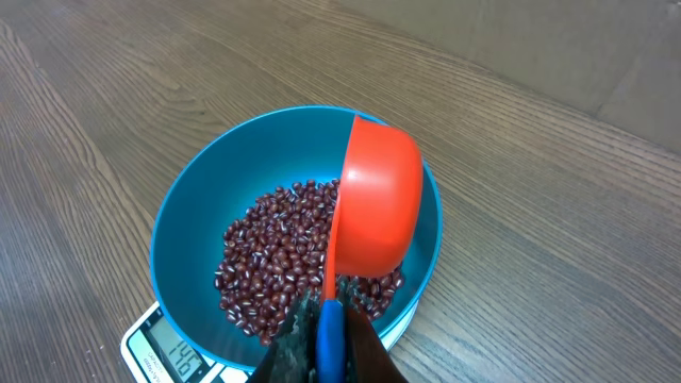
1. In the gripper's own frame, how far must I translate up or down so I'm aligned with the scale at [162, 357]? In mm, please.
Move the gripper 143 mm down.
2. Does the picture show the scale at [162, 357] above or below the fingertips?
In the picture, the scale at [162, 357] is below the fingertips.
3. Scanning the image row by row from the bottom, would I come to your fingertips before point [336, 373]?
No.
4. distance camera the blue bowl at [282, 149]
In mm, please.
Maybe 265 mm.
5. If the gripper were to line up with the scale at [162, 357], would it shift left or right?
Going by the photo, left.
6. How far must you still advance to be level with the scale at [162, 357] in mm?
The scale at [162, 357] is 102 mm ahead.
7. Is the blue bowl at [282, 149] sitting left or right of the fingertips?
Confirmed: left.
